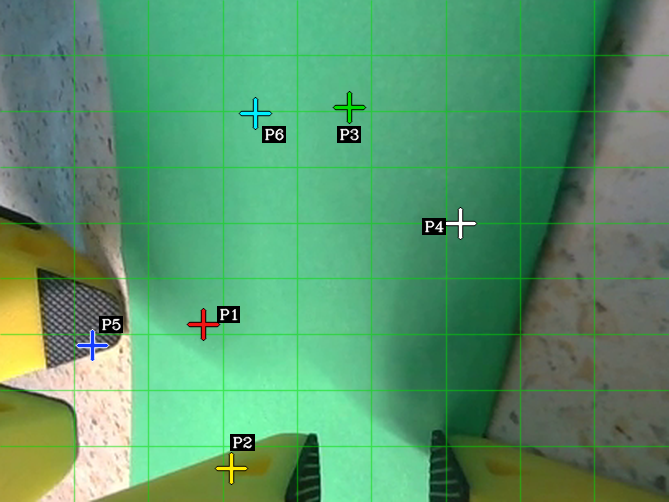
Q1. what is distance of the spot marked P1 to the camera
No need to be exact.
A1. Approx. 14 cm

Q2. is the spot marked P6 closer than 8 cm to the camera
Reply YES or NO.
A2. NO

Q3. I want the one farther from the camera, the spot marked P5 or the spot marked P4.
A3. The spot marked P5

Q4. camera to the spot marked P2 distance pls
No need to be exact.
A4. Approx. 8 cm

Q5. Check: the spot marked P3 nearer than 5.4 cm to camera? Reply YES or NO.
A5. NO

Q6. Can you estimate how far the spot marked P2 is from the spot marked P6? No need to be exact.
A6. Approx. 6 cm

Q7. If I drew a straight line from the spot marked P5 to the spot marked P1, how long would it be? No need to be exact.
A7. Approx. 5 cm

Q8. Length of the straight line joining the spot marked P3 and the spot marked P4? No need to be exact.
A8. Approx. 2 cm

